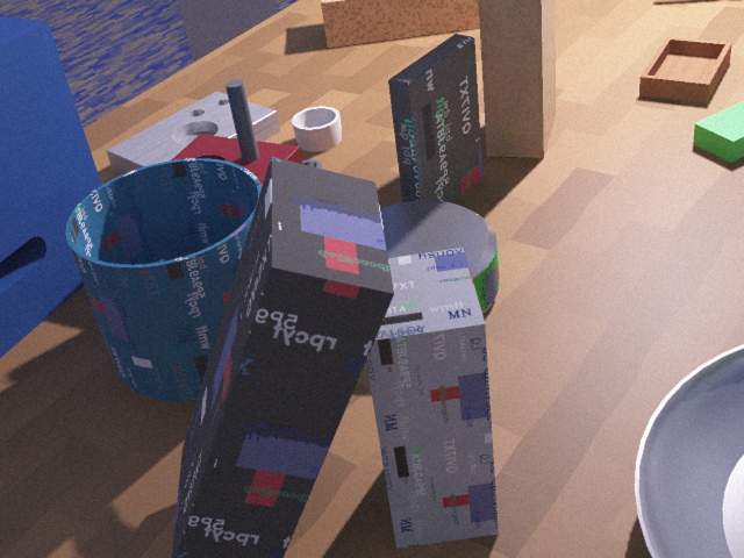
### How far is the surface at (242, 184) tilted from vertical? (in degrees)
0

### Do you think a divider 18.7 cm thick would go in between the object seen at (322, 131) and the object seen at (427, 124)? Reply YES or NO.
NO

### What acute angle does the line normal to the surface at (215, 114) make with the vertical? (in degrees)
0

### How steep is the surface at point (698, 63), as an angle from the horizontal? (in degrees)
0

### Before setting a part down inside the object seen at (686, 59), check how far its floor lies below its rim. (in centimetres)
1.1

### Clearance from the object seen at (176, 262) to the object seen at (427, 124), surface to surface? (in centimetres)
9.7

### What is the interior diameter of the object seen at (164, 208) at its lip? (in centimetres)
9.2

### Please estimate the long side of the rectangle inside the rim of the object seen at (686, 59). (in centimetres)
6.1

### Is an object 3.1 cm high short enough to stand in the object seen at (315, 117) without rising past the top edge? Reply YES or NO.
NO

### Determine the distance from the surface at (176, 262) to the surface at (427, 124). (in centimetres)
18.5

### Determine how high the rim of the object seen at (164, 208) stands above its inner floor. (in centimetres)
8.2

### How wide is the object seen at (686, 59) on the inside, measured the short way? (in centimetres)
4.0

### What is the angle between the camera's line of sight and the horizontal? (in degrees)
36

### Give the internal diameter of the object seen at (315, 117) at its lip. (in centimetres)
2.9

